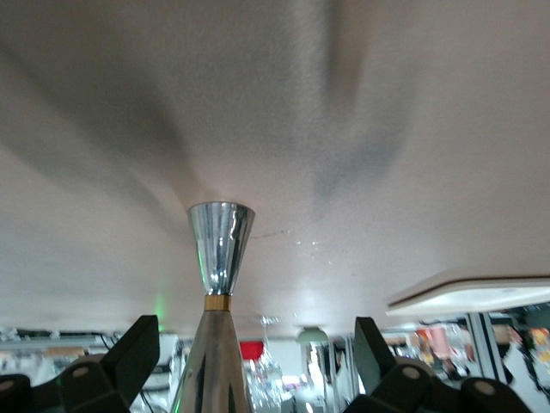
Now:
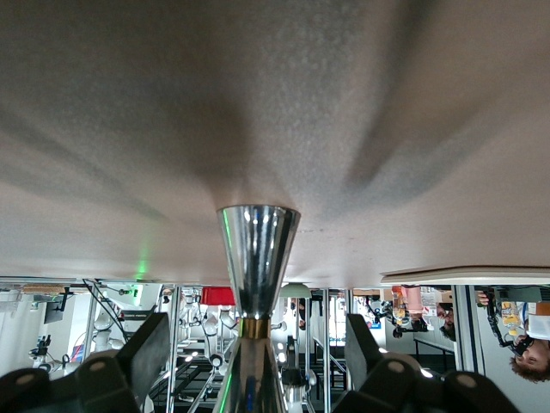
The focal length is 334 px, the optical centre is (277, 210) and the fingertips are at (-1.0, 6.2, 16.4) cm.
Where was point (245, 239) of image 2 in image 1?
[206, 231]
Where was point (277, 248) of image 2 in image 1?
[236, 238]
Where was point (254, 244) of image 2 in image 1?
[217, 235]
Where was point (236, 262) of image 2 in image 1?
[202, 253]
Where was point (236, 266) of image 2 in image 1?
[203, 255]
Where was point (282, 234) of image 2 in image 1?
[241, 227]
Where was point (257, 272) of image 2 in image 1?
[217, 256]
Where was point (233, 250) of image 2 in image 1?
[200, 246]
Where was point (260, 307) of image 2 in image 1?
[222, 286]
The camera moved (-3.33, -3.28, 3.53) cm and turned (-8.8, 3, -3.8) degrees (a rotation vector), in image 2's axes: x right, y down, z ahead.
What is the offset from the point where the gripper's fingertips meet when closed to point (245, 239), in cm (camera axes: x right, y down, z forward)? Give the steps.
Same point in image 1: (206, 231)
Lens distortion: small
Corrected for the turn = (206, 231) rotated by (8.8, -3, 3.8) degrees = (188, 174)
Parallax in y = 174 − 239 = -65 px
Pixels from centre = 174 − 210 = -36 px
Depth = (focal length × move down − pixels from centre × move ahead) ÷ parallax = (334 × (-3.28) − (-36) × 3.53) ÷ (-65) = (-1095.52 − (-127.08)) ÷ (-65) = -968.44 ÷ (-65) = 14.9 cm
Right of the camera = (x − centre x) × depth ÷ focal length = (245 − 277) × 14.9 ÷ 334 = -1.4 cm
Down from the camera = (y − centre y) × depth ÷ focal length = (239 − 210) × 14.9 ÷ 334 = 1.3 cm
Offset = (right, down, depth) − fingertips = (-1.4, 1.3, 14.9) − (-1.0, 6.2, 16.4) = (-0.4, -4.9, -1.5) cm
Would the fingertips close on that exact spot? no
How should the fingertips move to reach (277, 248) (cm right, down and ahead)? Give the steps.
Same point in image 1: (236, 238)
Lens distortion: small
Corrected for the turn = (236, 238) rotated by (8.8, -3, 3.8) degrees = (218, 183)
Parallax in y = 183 − 248 = -65 px
Pixels from centre = 183 − 210 = -27 px
Depth = (focal length × move down − pixels from centre × move ahead) ÷ parallax = (334 × (-3.28) − (-27) × 3.53) ÷ (-65) = (-1095.52 − (-95.31)) ÷ (-65) = -1000.21 ÷ (-65) = 15.4 cm
Right of the camera = (x − centre x) × depth ÷ focal length = (277 − 277) × 15.4 ÷ 334 = 0.0 cm
Down from the camera = (y − centre y) × depth ÷ focal length = (248 − 210) × 15.4 ÷ 334 = 1.8 cm
Offset = (right, down, depth) − fingertips = (0.0, 1.8, 15.4) − (-1.0, 6.2, 16.4) = (1.0, -4.4, -1.0) cm
Would the fingertips close on that exact spot? no
